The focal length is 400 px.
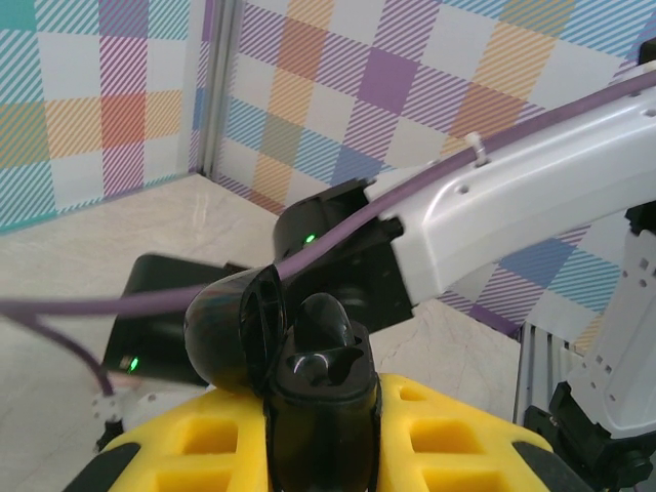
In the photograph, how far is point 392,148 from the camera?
0.728 meters

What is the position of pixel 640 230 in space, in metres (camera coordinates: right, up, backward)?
(0.224, 0.012, -0.281)

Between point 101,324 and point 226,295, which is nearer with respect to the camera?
point 226,295

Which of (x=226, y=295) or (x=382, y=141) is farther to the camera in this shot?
(x=382, y=141)

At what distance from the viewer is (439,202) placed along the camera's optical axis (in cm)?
19.3

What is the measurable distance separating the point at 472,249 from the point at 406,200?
42 millimetres

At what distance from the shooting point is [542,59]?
22.75 inches

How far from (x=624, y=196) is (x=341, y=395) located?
206 millimetres

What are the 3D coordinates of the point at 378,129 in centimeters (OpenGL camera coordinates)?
(10.2, 21.3, -72.8)

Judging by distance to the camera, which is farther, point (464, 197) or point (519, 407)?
point (519, 407)

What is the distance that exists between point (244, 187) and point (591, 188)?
2.594ft

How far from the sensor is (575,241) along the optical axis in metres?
0.644

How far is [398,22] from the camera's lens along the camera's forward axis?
64.7 centimetres

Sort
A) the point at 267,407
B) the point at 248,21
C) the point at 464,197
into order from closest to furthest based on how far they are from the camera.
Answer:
the point at 267,407 → the point at 464,197 → the point at 248,21

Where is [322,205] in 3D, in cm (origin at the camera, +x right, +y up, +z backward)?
(0.0, 2.3, -22.5)

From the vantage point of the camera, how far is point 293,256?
0.628ft

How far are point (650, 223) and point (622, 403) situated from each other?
15.8cm

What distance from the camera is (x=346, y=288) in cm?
19.2

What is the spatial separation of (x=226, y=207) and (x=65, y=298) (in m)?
0.345

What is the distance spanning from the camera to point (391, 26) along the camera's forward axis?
0.654 m

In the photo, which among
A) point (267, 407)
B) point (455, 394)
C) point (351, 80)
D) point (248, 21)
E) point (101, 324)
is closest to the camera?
point (267, 407)

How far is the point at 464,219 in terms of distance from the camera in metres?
0.193

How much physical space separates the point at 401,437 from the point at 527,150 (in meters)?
0.175
